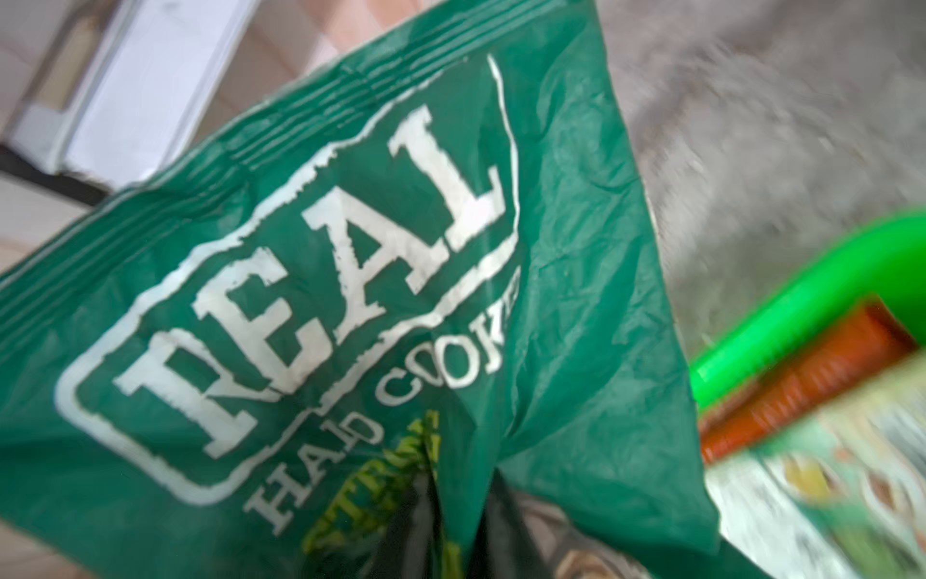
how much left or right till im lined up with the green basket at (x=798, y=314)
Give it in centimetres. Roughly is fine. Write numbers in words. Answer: Eighteen centimetres to the right.
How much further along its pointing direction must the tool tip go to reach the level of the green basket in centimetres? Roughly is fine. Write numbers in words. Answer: Nine centimetres.
